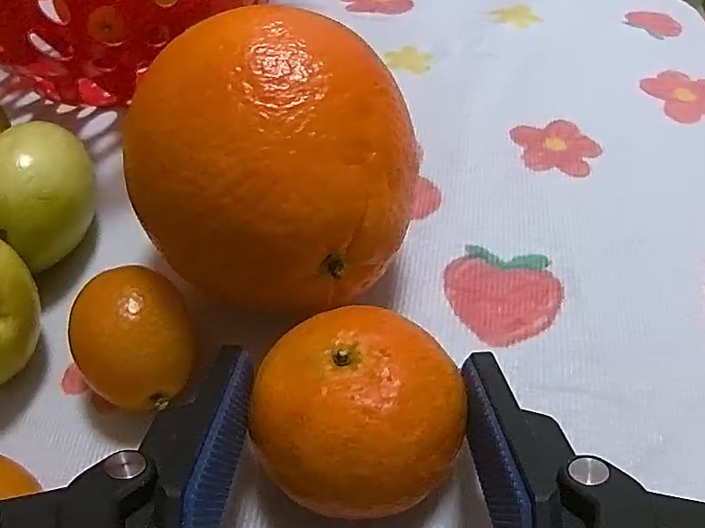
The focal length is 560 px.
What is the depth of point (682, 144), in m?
0.20
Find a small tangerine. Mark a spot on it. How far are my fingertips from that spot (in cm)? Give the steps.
Where the fingertips would meet: at (359, 370), depth ≈ 12.9 cm
Small tangerine: at (359, 411), depth ≈ 9.7 cm
Forward = object depth − fingertip depth = 9.7 − 12.9 = -3.2 cm
Right of the fingertips ≈ 0.0 cm
Down from the fingertips ≈ -0.1 cm
Distance = √(forward² + right² + down²) = √((-3.2)² + 0.0² + (-0.1)²) = 3.2 cm
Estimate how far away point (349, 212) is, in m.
0.12
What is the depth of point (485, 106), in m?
0.23
